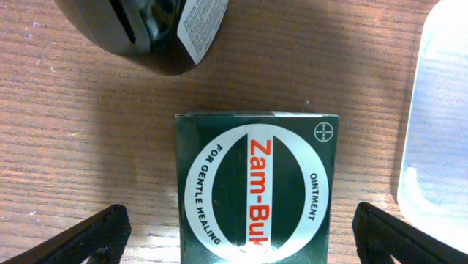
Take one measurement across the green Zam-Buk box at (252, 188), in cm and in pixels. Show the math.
Physical size ≈ 5.8 cm
Edges: (178, 188), (331, 188)
Size in pixels = 331 - 178 = 153 px
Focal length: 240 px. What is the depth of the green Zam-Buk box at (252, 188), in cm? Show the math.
Distance = focal length * physical size / size in pixels = 240 * 5.8 / 153 = 9.1 cm
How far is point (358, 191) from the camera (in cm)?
12.1
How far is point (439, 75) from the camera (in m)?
0.12
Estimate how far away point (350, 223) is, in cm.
8.5
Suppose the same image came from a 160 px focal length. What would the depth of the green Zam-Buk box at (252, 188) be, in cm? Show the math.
Distance = focal length * physical size / size in pixels = 160 * 5.8 / 153 = 6.1 cm
